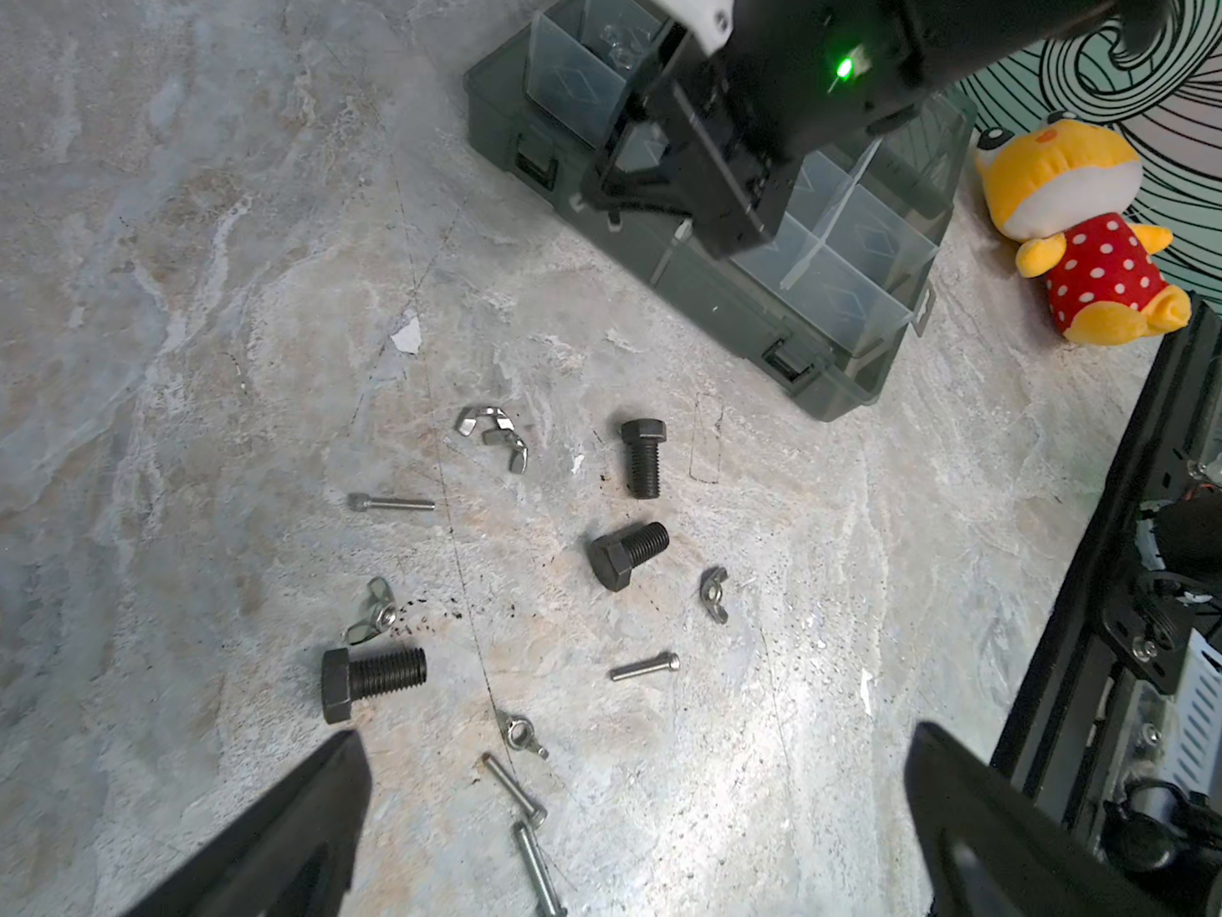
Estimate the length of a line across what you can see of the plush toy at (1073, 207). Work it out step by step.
Physical span ~ 17.3 cm
Edge pixels: (1041, 129), (1130, 341)
Span in the image = sqrt((1130 - 1041)**2 + (341 - 129)**2) = 230 px
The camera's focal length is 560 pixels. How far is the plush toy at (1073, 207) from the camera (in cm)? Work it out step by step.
Depth = focal length * physical span / span in the image = 560 * 17.3 / 230 = 42.1 cm
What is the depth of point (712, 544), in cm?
32.3
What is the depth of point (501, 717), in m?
0.261
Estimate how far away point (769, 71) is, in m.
0.187
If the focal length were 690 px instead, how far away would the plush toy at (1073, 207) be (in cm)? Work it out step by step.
Depth = focal length * physical span / span in the image = 690 * 17.3 / 230 = 51.9 cm
